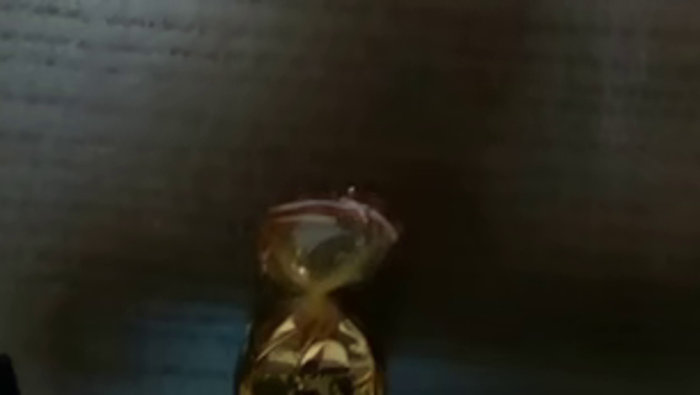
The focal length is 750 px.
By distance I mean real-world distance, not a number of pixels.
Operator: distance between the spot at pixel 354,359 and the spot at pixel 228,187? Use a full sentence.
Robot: The direct distance between the spot at pixel 354,359 and the spot at pixel 228,187 works out to 0.029 metres.
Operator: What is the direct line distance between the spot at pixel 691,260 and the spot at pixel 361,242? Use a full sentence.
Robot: The estimated distance from the spot at pixel 361,242 to the spot at pixel 691,260 is 0.049 metres.
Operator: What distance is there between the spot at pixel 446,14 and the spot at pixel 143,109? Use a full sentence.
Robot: Measured point to point, the spot at pixel 446,14 and the spot at pixel 143,109 are 0.044 metres apart.
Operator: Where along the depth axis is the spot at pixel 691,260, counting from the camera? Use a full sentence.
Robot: The spot at pixel 691,260 lies at roughly 0.109 metres from the camera.
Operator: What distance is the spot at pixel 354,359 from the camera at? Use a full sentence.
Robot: The estimated depth of the spot at pixel 354,359 from the camera is 0.102 metres.
